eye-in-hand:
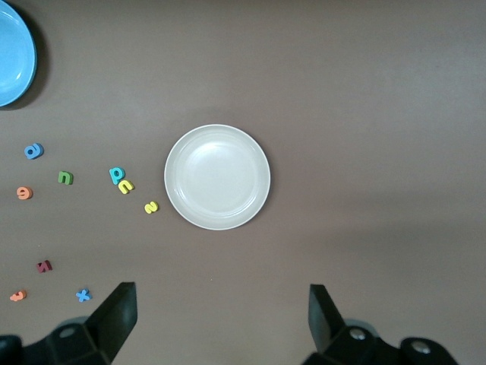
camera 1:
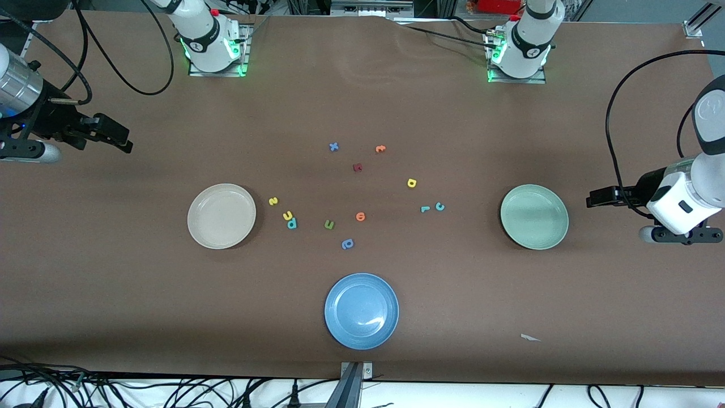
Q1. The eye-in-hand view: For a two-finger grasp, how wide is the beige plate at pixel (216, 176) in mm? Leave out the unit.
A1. 200

